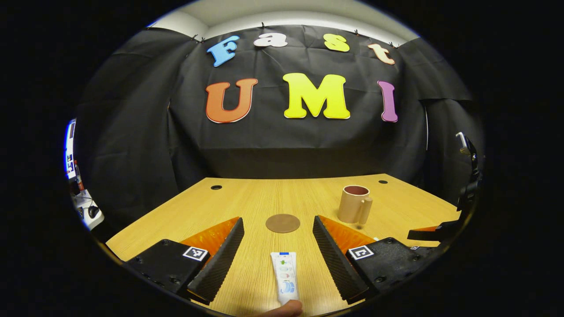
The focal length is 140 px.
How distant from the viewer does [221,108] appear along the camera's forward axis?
2.053 ft

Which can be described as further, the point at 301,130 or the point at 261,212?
the point at 301,130

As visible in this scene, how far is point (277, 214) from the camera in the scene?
368mm

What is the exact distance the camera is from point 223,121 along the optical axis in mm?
635

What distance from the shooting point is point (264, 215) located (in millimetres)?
365

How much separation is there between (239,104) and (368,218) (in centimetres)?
75.1

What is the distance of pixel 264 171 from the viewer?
0.680m

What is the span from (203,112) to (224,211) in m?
0.584

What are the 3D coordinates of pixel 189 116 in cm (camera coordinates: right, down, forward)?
(-48.0, -27.9, 59.6)

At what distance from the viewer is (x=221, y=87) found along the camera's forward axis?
609 millimetres

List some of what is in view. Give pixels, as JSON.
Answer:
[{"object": "white printed toothpaste tube", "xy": [285, 277]}]

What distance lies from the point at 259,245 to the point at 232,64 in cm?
94.0

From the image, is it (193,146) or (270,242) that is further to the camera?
(193,146)

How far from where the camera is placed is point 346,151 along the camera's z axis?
656 millimetres

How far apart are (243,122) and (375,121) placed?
2.273ft

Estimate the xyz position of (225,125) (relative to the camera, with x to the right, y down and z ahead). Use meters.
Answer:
(-0.270, -0.209, 0.639)

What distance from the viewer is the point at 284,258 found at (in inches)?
8.09

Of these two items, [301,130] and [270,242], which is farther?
[301,130]
